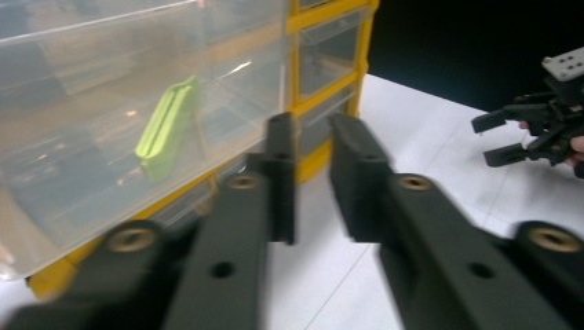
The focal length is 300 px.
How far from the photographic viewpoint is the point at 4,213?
0.516 ft

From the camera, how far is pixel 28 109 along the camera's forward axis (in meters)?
0.147

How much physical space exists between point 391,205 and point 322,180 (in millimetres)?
339

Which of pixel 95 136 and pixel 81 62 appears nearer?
pixel 81 62

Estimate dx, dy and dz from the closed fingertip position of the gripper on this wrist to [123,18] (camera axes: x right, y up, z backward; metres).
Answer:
(-0.097, 0.076, -0.055)

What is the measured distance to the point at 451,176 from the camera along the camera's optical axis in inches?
16.58

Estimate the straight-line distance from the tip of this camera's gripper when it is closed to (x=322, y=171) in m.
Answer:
0.324

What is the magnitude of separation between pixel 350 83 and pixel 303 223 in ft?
0.638

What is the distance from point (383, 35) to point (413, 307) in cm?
65.8

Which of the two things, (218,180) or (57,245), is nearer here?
(57,245)

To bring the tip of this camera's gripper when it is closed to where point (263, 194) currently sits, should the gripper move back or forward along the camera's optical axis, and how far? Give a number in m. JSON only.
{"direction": "back", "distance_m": 0.031}

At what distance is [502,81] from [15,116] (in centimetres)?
65.9

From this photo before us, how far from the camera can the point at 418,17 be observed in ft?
1.869

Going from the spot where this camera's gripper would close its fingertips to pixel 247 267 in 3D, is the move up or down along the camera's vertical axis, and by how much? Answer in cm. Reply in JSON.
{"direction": "down", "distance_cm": 2.3}

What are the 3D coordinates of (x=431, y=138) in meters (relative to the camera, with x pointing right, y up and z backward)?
(0.229, 0.044, -0.488)

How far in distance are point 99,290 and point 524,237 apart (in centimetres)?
8.4

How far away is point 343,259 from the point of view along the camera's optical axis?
0.325 metres

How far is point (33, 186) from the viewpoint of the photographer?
6.39 inches

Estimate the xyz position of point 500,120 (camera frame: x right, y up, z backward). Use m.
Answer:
(0.292, 0.063, -0.415)

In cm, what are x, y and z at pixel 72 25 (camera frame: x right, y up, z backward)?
(-10.9, 7.0, -14.7)

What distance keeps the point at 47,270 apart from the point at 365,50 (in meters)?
0.383

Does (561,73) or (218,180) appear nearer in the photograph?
(218,180)

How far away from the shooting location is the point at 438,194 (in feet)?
0.244

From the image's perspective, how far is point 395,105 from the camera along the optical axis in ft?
1.859

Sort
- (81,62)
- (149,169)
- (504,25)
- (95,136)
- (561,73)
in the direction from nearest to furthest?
(81,62)
(95,136)
(149,169)
(561,73)
(504,25)

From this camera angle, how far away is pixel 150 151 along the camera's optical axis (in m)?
0.209

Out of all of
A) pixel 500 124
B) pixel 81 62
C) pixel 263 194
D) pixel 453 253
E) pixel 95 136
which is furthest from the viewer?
pixel 500 124
